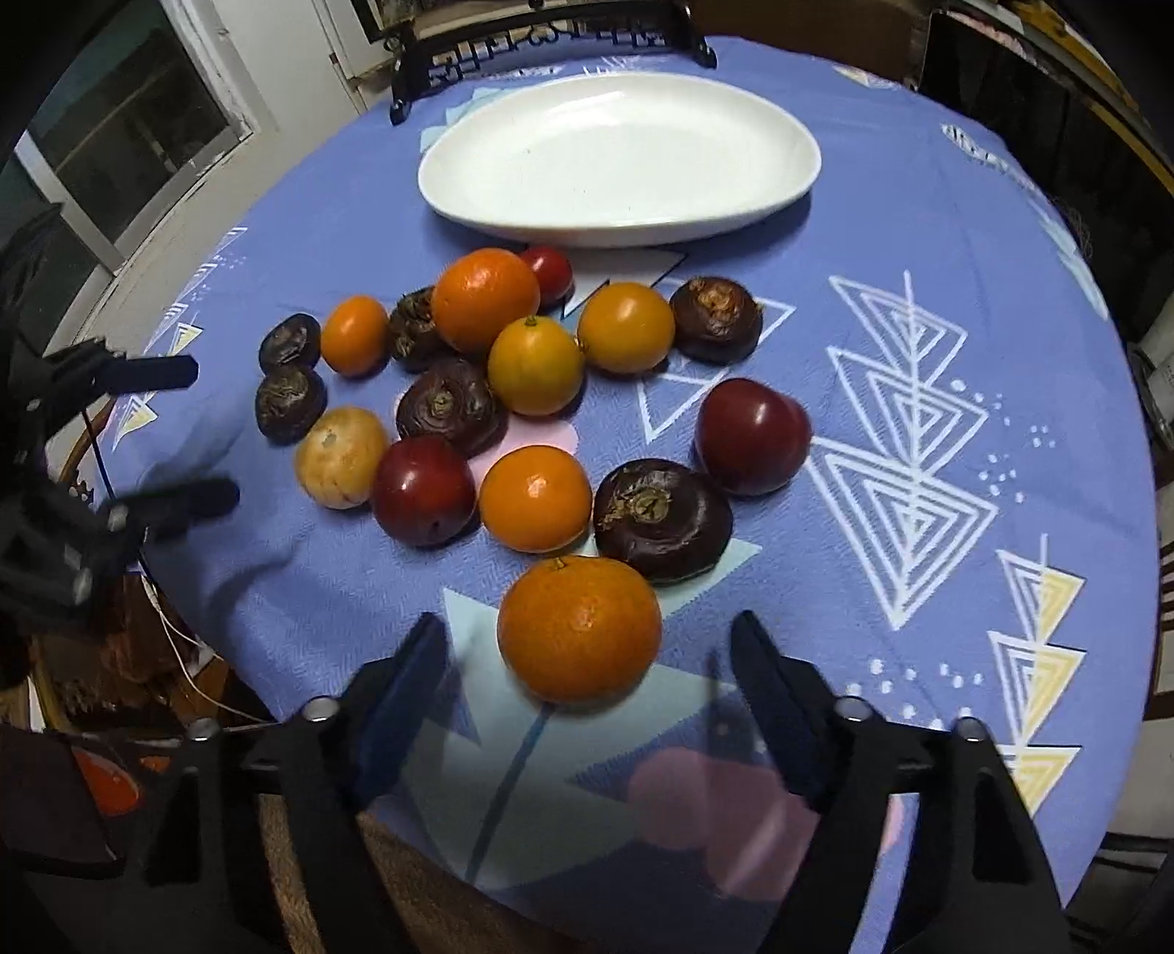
true width of the small orange seen at (577, 621)	4.5 cm
farther from viewpoint the blue patterned cloth vs the white plate	the white plate
the small orange seen at (577, 621) distance from viewpoint	11.1 cm
